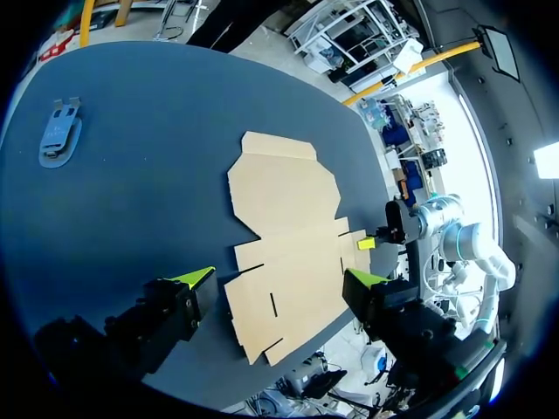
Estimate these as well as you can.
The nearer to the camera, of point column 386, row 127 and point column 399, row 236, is point column 399, row 236.
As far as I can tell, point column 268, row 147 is 31.8 cm from the camera.
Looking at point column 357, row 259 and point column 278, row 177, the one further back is point column 357, row 259.
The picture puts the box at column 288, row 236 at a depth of 30.2 cm.
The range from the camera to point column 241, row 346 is 20.5 cm.
